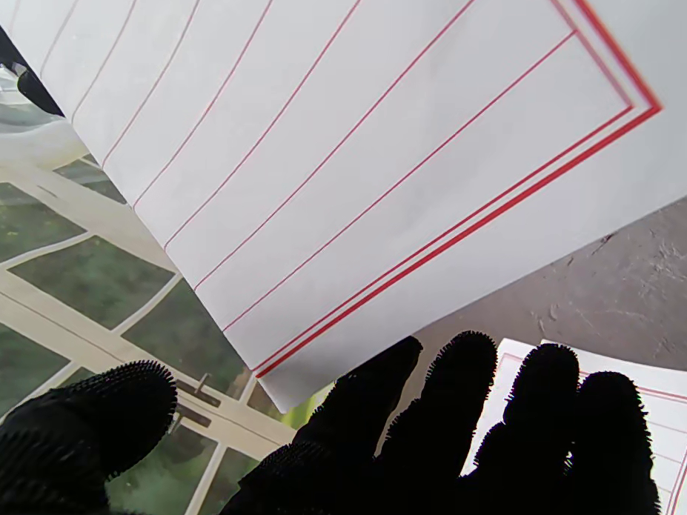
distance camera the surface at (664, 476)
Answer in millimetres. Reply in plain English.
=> From where the picture was taken, the surface at (664, 476) is about 191 mm away.
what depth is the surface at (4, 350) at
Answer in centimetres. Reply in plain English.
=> The surface at (4, 350) is at a depth of 47.4 cm.
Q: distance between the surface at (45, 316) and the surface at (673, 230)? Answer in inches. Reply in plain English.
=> Going straight from the surface at (45, 316) to the surface at (673, 230) covers 26.6 in.
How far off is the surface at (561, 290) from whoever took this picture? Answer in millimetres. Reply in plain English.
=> From the lens, the surface at (561, 290) is about 325 mm away.
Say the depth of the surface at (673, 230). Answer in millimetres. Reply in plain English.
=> The camera sees the surface at (673, 230) at a depth of 250 mm.
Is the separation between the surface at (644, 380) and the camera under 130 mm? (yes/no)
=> No
